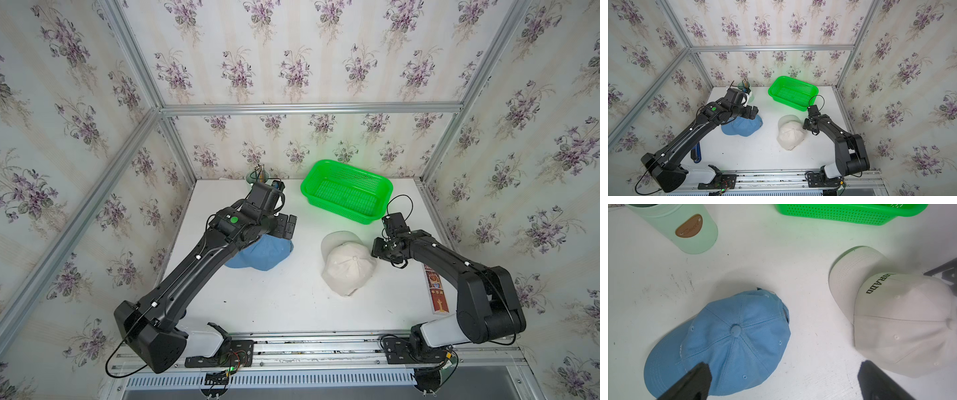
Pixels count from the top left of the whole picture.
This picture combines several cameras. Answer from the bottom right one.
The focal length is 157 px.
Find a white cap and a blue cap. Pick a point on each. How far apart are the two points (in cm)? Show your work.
White cap: at (903, 321), depth ≈ 25.8 cm
Blue cap: at (734, 343), depth ≈ 23.1 cm
Offset in the image plane ≈ 27.1 cm
Depth offset = 25.8 - 23.1 = 2.7 cm
Distance = √(offset in the image plane² + depth offset²) = √(27.1² + 2.7²) = 27.2 cm
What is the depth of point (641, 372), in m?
0.32
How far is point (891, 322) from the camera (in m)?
0.27
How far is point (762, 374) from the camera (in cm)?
25.8
